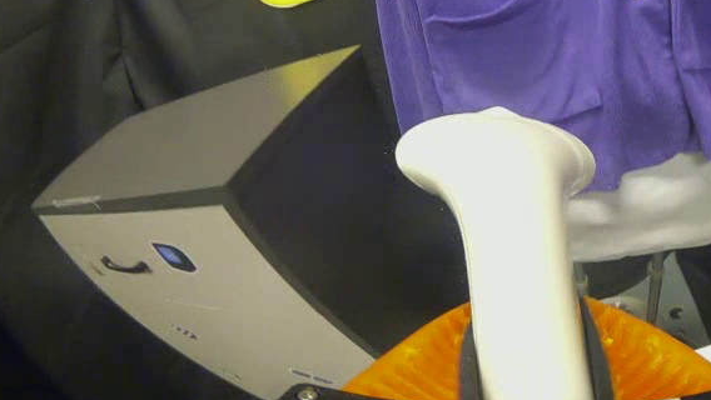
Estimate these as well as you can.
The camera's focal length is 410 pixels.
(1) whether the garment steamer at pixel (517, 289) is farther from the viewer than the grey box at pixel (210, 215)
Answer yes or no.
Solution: No
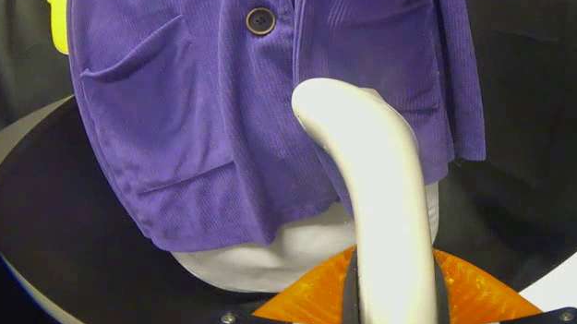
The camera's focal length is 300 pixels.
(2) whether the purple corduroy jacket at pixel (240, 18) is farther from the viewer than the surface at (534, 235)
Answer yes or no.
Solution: No
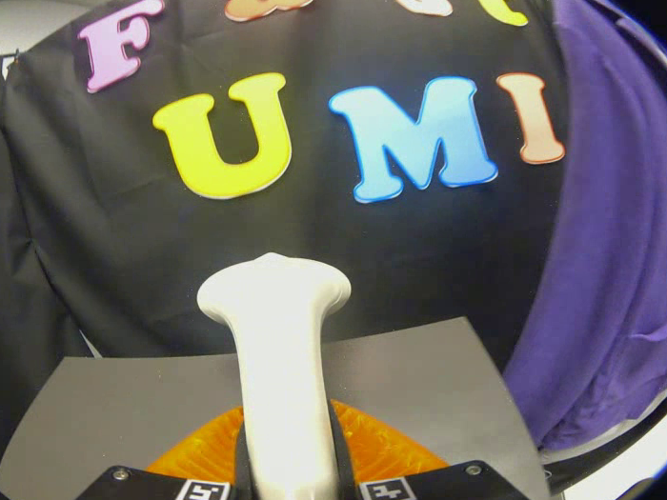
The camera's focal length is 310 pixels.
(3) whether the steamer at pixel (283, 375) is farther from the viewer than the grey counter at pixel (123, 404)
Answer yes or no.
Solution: No
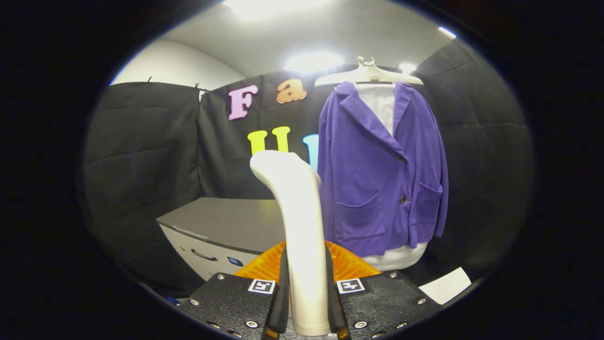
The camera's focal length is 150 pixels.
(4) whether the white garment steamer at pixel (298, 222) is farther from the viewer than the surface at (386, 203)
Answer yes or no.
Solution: No
